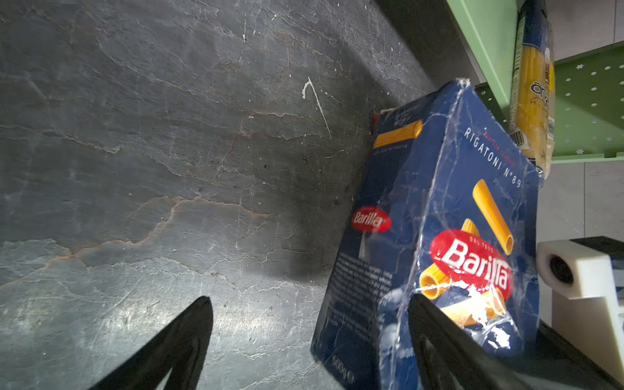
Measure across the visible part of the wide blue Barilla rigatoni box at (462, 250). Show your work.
Real span ≈ 17.1 cm
Endpoints: (349, 218), (535, 271)
Span in pixels = √((535 - 349)² + (271 - 218)²) = 193 px
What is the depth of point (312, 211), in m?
0.250
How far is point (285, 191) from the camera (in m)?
0.228
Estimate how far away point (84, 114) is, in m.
0.139
